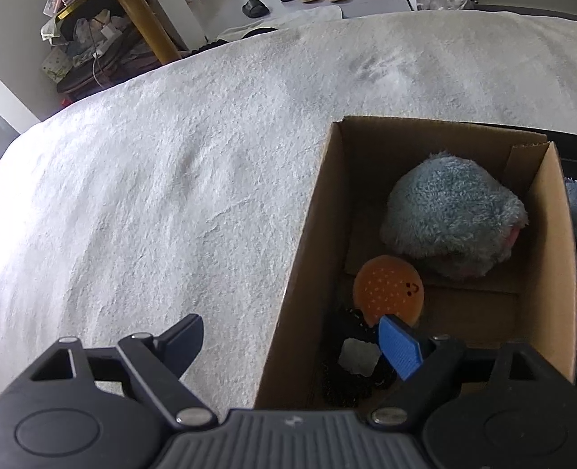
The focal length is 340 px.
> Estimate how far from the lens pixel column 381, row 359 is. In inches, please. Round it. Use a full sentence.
In camera coordinates, pixel column 381, row 359 has a depth of 7 inches.
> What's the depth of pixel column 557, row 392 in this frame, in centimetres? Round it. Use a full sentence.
Pixel column 557, row 392 appears at a camera distance of 5 centimetres.
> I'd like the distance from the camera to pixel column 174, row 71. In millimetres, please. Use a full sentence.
Pixel column 174, row 71 appears at a camera distance of 527 millimetres.
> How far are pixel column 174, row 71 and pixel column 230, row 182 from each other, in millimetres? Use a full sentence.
From pixel column 174, row 71 to pixel column 230, row 182 it is 337 millimetres.
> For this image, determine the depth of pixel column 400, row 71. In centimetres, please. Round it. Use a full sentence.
In camera coordinates, pixel column 400, row 71 has a depth of 35 centimetres.
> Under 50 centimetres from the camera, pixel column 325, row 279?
yes
